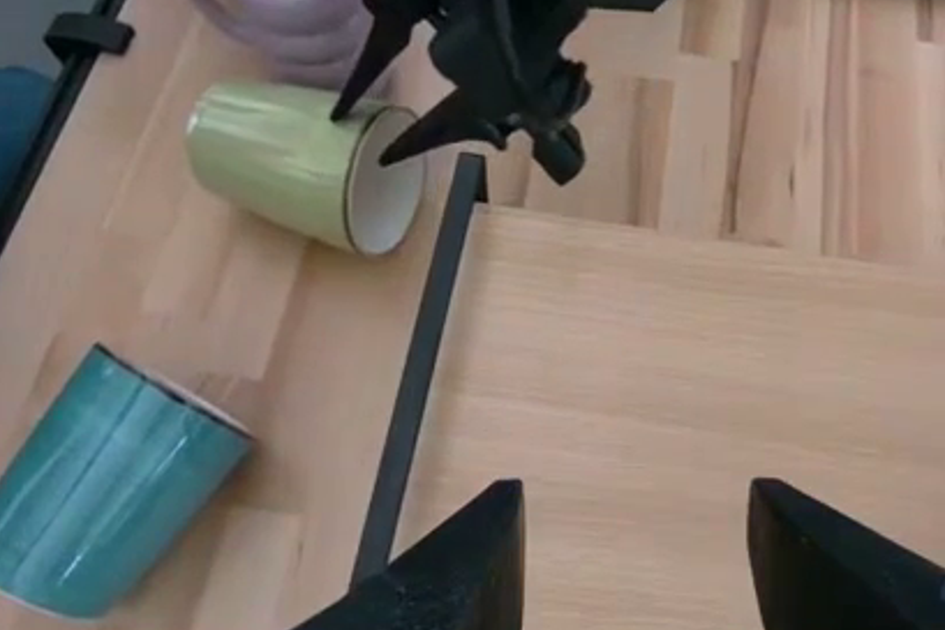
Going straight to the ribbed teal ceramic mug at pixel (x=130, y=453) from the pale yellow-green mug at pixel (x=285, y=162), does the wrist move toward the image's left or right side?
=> left
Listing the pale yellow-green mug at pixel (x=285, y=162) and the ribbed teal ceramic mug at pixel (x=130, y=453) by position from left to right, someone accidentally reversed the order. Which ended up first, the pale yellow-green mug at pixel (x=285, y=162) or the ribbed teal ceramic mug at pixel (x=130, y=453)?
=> the pale yellow-green mug
